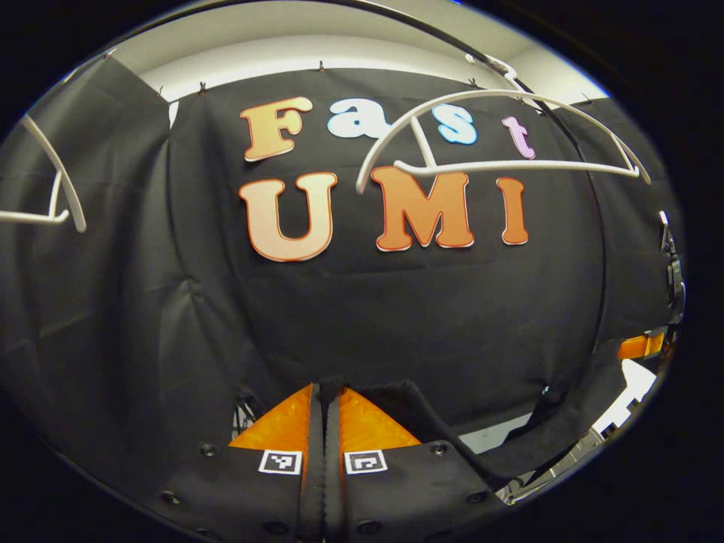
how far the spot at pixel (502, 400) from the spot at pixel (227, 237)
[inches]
55.8 inches

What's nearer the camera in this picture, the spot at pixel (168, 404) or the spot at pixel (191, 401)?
the spot at pixel (168, 404)

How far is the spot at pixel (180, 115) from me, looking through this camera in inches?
23.7 inches

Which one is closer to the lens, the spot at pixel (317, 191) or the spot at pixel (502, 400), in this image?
the spot at pixel (317, 191)

